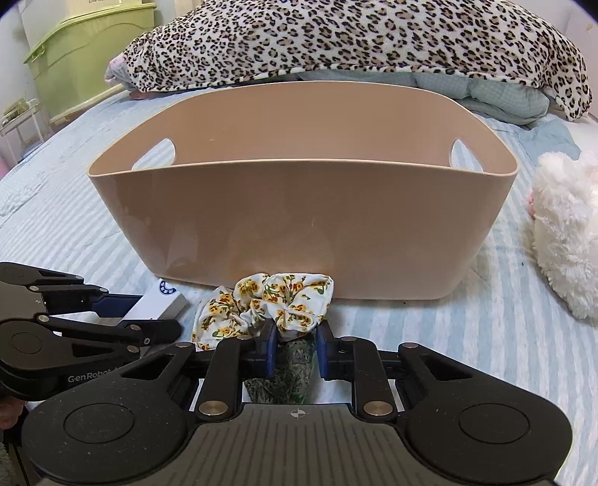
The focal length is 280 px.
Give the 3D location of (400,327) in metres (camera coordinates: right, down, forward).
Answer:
(0.072, 0.046, 0.185)

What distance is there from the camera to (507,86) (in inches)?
16.37

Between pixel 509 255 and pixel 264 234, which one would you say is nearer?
pixel 264 234

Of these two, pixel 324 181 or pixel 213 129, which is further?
pixel 213 129

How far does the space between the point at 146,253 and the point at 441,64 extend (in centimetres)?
67.6

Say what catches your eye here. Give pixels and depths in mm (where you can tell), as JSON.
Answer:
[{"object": "white plush toy", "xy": [564, 232]}, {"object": "green storage bin", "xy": [82, 64]}, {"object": "floral scrunchie", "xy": [265, 303], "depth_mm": 142}, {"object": "leopard-print blanket", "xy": [355, 41], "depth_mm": 481}]

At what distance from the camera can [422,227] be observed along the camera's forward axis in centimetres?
13.4

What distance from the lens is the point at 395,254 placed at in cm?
15.2

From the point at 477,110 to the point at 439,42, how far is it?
209 millimetres

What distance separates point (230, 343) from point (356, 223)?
84mm

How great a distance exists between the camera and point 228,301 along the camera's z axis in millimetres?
156

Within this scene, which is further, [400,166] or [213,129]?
[213,129]

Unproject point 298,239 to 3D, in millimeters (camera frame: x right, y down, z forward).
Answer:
(0, -12, 151)

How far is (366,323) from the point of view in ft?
0.621

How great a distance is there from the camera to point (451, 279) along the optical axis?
168mm

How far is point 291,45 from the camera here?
528 millimetres

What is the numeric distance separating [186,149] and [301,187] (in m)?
0.227

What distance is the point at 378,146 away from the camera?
28.5 centimetres
